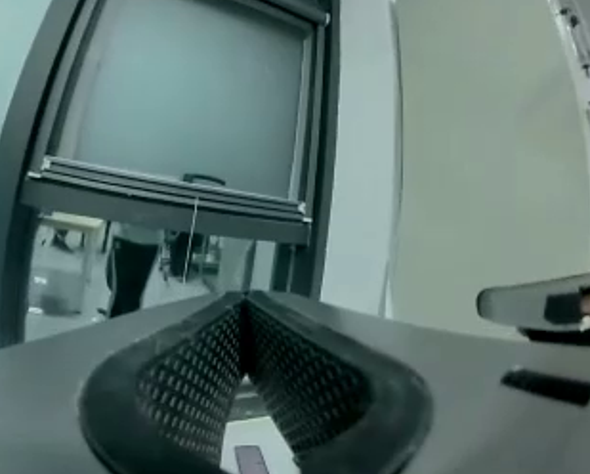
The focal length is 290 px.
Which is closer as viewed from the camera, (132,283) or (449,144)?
(449,144)

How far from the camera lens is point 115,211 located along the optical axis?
2.140ft

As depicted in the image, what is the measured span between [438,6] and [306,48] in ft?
1.779

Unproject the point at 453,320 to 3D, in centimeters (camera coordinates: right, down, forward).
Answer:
(32.7, 18.1, 59.5)

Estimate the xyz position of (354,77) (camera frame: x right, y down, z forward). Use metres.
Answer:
(0.221, -0.530, 0.888)

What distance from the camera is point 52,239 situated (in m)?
0.638

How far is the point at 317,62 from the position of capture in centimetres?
93.9

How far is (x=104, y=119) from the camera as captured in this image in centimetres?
65.1

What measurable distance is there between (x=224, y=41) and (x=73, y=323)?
1.044 meters

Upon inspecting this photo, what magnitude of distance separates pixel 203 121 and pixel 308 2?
2.091ft

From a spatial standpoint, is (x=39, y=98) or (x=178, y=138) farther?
(x=178, y=138)

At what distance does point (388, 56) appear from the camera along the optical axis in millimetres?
756

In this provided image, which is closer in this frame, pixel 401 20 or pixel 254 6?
pixel 401 20

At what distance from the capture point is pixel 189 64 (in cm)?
76.2

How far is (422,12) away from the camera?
2.058ft

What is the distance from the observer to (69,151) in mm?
609

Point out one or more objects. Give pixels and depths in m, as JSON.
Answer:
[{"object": "bar", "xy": [172, 201], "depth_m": 0.733}]

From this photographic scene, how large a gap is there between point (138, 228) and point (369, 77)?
33.77 inches
